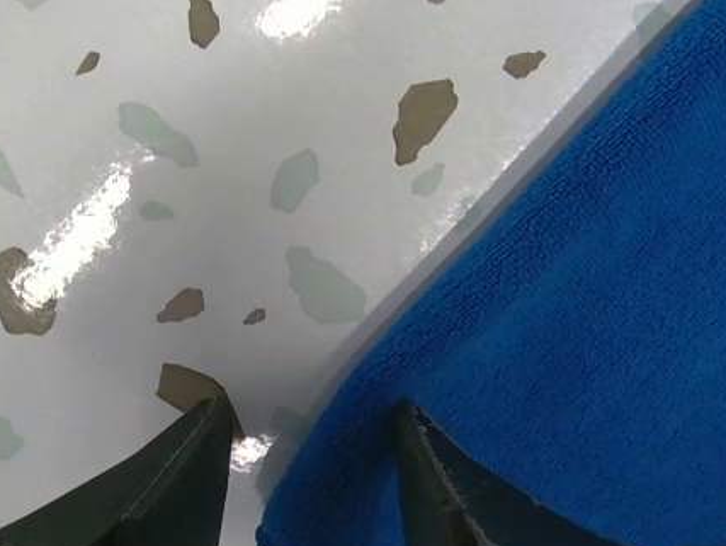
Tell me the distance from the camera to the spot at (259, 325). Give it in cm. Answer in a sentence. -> I'd say 14.6 cm.
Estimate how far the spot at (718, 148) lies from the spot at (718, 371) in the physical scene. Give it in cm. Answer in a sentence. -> That's roughly 5.4 cm.
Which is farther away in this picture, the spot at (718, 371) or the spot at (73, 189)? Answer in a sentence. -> The spot at (718, 371), it's more distant.
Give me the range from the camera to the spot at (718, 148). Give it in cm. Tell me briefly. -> Close to 14.7 cm.
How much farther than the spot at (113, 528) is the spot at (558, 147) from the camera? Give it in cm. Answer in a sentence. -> My estimate is 6.9 cm.
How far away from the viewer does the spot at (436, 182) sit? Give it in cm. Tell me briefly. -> Approximately 14.4 cm.
